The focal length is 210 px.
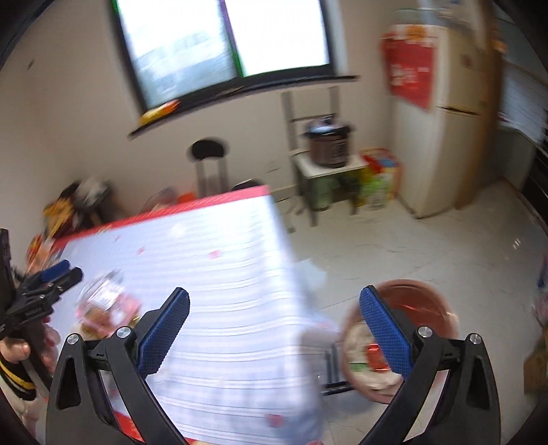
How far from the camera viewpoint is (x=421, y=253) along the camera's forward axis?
3.687ft

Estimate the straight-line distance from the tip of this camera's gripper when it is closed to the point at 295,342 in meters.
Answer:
0.204

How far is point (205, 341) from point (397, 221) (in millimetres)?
1464

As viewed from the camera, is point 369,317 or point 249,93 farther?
point 249,93

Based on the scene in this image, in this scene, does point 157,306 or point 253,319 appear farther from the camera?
point 157,306

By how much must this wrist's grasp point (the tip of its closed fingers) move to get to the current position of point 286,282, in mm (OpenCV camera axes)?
(24, 63, 243)

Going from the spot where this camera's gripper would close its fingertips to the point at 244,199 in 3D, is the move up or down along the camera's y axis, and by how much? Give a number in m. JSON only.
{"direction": "up", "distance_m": 0.118}

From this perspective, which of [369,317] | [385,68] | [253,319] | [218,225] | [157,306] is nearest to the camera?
[369,317]

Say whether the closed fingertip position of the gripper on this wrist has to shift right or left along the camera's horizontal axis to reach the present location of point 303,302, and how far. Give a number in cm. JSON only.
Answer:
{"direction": "right", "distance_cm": 5.3}

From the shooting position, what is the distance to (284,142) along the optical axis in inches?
54.48

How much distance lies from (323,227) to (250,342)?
1.202 m

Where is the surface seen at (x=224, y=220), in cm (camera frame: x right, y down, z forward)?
(-12.9, -2.0, 55.8)

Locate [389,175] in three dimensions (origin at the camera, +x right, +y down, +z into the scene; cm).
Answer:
(83.9, -37.3, 131.4)

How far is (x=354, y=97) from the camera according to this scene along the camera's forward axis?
1201 mm

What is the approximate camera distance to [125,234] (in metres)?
0.614

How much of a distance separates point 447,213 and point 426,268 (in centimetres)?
65.2

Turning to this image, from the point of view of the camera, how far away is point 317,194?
1.424m

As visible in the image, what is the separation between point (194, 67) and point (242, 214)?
116.9cm

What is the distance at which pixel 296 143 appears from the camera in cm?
140.0

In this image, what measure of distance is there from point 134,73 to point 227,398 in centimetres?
163.8

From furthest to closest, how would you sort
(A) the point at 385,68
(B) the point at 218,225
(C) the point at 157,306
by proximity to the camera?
(A) the point at 385,68 → (B) the point at 218,225 → (C) the point at 157,306

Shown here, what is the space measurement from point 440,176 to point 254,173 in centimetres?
132.4

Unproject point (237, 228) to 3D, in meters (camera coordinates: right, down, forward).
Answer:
(-0.089, 0.001, 0.527)

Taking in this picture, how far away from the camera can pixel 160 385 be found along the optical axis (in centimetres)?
27.2

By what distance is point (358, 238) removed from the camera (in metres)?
1.317

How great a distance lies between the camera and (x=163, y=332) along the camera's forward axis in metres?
0.076

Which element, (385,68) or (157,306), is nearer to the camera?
(157,306)
